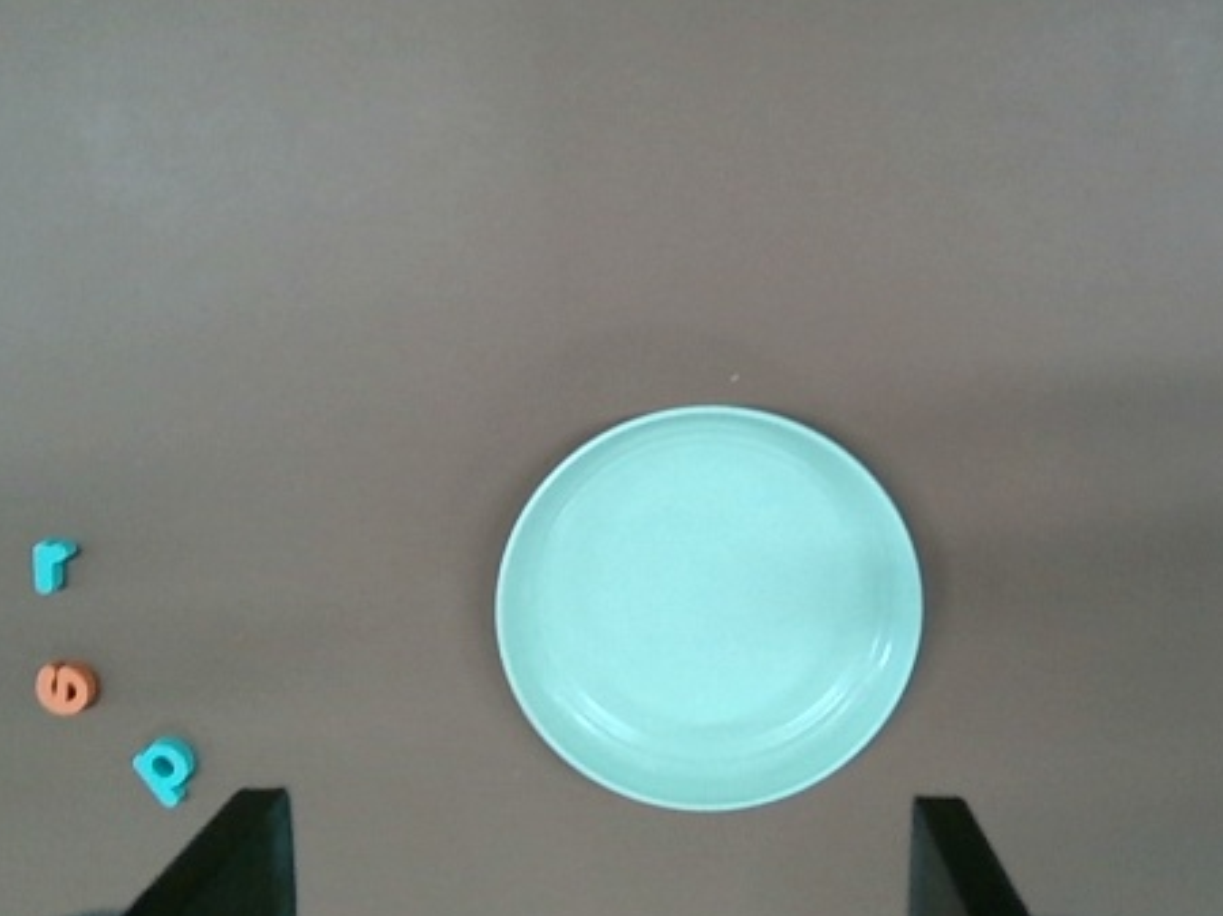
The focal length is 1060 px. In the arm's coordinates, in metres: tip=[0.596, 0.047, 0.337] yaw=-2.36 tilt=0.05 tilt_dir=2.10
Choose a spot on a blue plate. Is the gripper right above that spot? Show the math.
Blue plate: at (707, 610)
Spot straight below the gripper: (659, 447)
Offset right in the picture ~ 0.022 m
Offset up in the picture ~ -0.082 m
Picture right, in the arm's axes = (cos(yaw), sin(yaw)) = (cos(-2.36), sin(-2.36)) = (-0.710, -0.704)
Picture up, in the arm's axes = (-sin(yaw), cos(yaw)) = (0.704, -0.710)
Move = offset right * picture right + offset up * picture up = 0.022 * (-0.710, -0.704) + (-0.082) * (0.704, -0.710) = (-0.073, 0.043) m
New position = tip + move = (0.596, 0.047) + (-0.073, 0.043) = (0.523, 0.090) m
Length of the move = sqrt((-0.073)**2 + 0.043**2) = 0.085 m
Lined up (within 0.02 m)? 0.085 >= 0.02, so no
